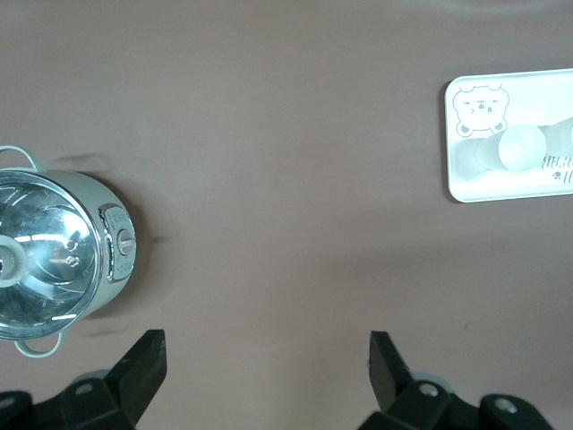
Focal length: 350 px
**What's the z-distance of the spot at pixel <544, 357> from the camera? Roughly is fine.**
It's 0.66 m away.

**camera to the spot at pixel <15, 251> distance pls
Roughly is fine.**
0.45 m or so.

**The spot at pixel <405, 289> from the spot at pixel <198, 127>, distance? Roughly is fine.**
roughly 0.48 m

